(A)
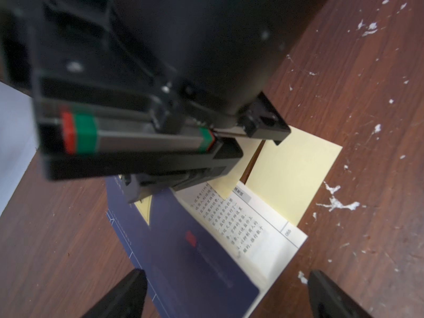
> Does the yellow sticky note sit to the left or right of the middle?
right
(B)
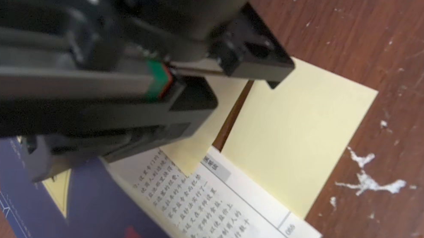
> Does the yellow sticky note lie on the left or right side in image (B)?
right
